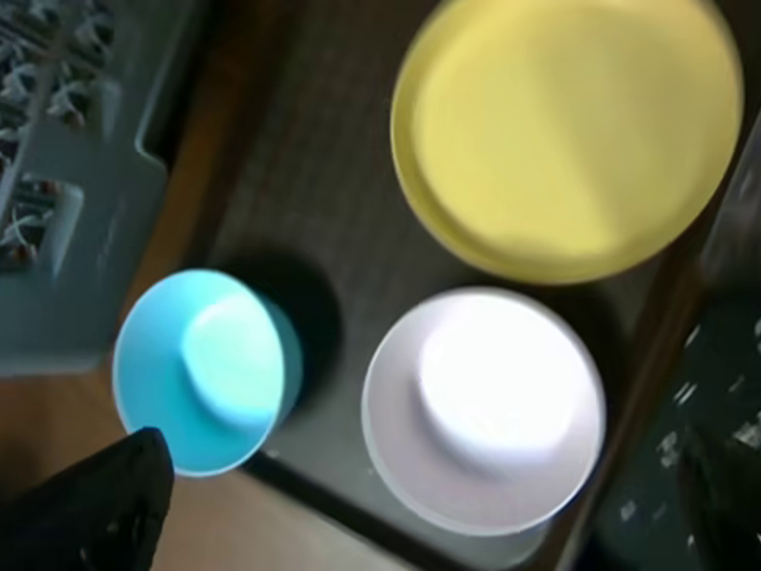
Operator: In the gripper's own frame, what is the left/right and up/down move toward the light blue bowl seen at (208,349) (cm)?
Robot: The in-plane displacement from the gripper axis to the light blue bowl seen at (208,349) amounts to 14.1cm to the left and 11.5cm down.
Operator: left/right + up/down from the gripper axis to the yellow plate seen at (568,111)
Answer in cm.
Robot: The alignment correction needed for the yellow plate seen at (568,111) in the end effector's frame is 8.8cm to the right and 3.8cm up.
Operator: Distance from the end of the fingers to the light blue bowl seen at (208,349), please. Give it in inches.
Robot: Around 11.5in to the light blue bowl seen at (208,349).
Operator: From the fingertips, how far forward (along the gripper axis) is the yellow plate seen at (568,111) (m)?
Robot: 0.241m from the fingertips.
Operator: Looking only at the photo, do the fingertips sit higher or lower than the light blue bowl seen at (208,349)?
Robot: The fingertips are lower in the photo.
